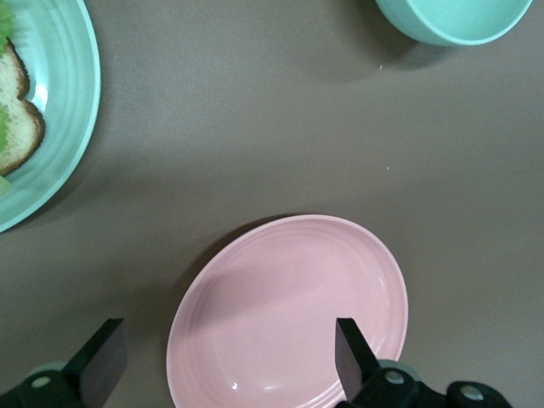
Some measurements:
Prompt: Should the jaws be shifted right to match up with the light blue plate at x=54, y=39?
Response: no

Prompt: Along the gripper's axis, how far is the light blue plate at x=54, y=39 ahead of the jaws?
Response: around 5.1cm

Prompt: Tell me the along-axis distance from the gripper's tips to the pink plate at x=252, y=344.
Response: around 11.0cm

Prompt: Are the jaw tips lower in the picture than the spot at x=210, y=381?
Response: no

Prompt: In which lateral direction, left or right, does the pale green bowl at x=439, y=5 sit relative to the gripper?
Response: right

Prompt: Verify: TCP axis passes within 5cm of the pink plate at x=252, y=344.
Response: no

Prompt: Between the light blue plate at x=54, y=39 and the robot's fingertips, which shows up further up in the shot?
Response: the light blue plate at x=54, y=39

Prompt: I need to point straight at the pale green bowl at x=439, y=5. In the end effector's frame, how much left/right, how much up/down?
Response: 15.5cm to the right / 19.8cm up

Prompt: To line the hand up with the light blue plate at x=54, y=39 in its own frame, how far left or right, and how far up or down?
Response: 10.4cm to the left / 14.6cm up

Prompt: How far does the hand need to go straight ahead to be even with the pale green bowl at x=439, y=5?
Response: around 12.8cm

